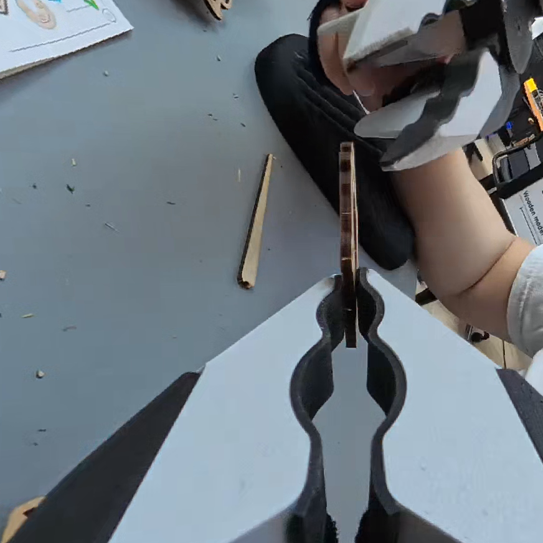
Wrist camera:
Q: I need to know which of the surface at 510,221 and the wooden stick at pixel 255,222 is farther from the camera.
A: The surface at 510,221.
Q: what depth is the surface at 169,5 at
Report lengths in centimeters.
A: 30.4 centimeters.
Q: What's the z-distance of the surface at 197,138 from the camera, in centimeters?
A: 27.2 centimeters.
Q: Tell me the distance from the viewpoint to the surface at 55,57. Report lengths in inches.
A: 8.7 inches.
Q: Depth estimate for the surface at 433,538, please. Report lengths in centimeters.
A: 6.0 centimeters.
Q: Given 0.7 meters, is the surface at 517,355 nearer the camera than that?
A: No.
